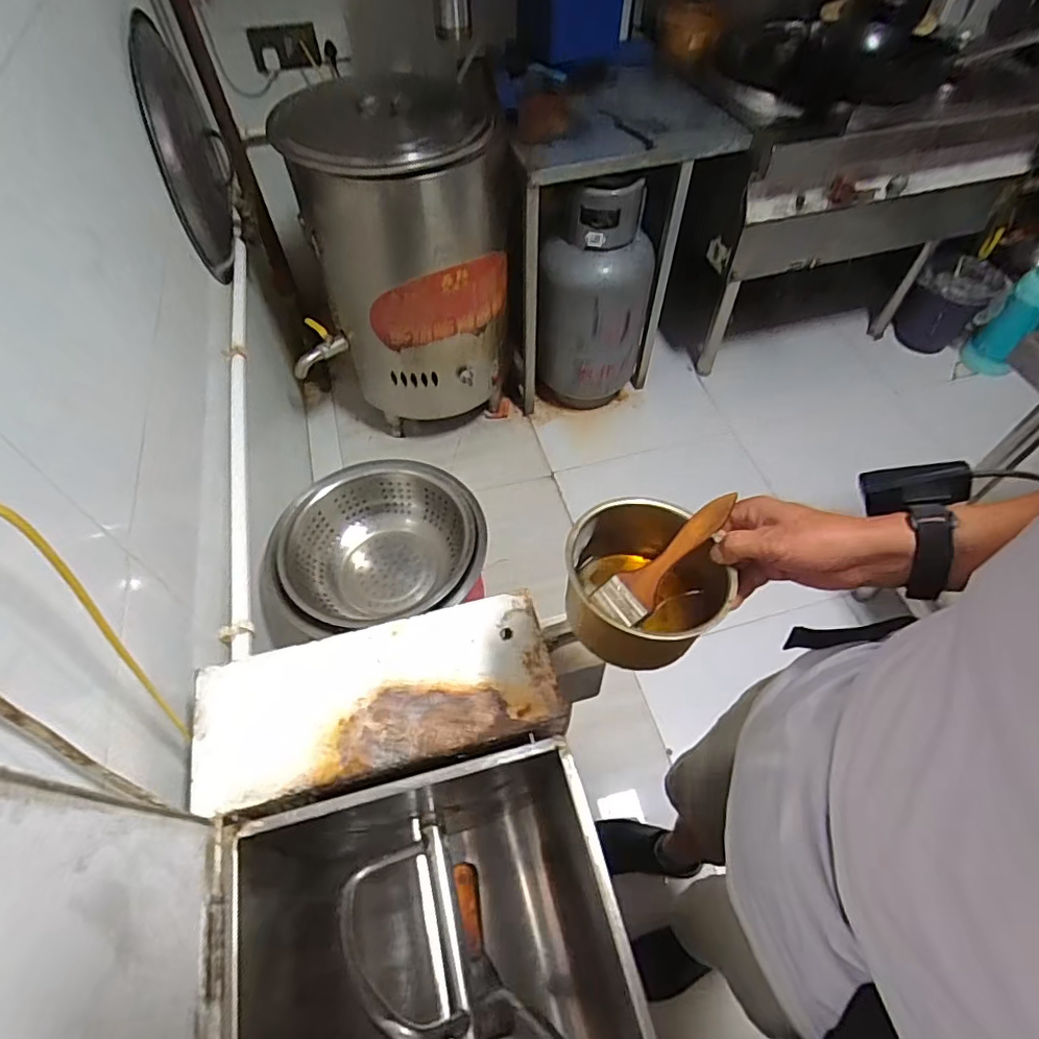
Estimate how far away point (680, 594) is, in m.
0.456
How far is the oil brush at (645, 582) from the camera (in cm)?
48.4
